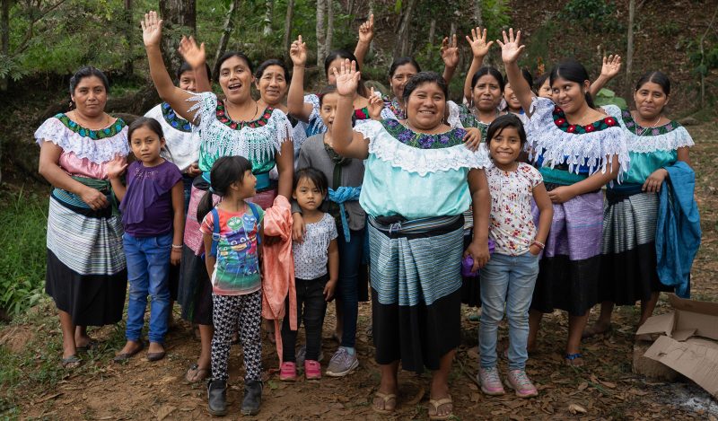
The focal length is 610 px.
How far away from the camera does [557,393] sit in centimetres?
374

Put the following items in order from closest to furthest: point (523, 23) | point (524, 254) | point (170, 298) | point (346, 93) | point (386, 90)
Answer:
point (346, 93)
point (524, 254)
point (170, 298)
point (386, 90)
point (523, 23)

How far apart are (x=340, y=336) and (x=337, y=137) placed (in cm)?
178

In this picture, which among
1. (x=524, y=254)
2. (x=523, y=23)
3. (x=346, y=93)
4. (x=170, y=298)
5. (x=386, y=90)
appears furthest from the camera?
(x=523, y=23)

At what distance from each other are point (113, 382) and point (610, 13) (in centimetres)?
1387

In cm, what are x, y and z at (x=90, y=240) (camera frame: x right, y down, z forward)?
(-175, 19, 398)

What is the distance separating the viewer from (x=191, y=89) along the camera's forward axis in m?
4.50

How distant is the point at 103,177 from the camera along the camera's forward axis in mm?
3922

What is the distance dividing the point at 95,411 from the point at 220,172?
164 centimetres

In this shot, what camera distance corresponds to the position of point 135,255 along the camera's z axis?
13.1ft

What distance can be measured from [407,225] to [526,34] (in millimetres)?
13676

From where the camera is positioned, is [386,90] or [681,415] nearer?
[681,415]

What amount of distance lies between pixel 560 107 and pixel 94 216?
3.07 metres

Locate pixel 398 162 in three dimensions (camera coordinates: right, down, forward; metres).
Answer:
(0.20, -0.25, 3.12)

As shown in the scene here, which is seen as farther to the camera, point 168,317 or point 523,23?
point 523,23

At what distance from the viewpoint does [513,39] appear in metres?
3.87

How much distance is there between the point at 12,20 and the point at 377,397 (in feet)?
23.3

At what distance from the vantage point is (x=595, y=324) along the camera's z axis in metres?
4.57

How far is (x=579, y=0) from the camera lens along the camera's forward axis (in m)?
13.6

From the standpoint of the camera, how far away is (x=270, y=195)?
374 centimetres

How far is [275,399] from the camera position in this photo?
142 inches

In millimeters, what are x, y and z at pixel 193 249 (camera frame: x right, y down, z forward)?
(-1008, 235, 3717)

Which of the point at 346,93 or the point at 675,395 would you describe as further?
the point at 675,395
